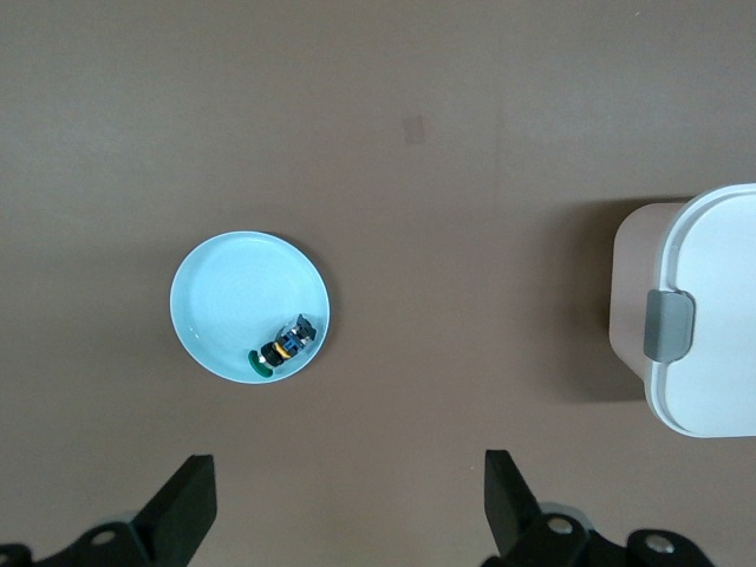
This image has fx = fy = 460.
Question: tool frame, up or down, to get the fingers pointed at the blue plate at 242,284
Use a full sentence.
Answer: For pointing at the blue plate at 242,284, the required vertical shift in the gripper's own frame is up.

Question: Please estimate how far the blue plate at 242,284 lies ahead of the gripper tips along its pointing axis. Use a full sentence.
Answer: In the pointing direction, the distance still to close between the jaws and the blue plate at 242,284 is 38.0 cm.

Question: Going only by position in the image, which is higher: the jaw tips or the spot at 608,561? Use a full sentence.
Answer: In the image, the jaw tips appear higher than the spot at 608,561.

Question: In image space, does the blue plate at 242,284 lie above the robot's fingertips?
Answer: Yes.

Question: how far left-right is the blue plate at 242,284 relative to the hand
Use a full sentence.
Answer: The side-to-side move that centers the gripper on the blue plate at 242,284 is 15.4 cm left.

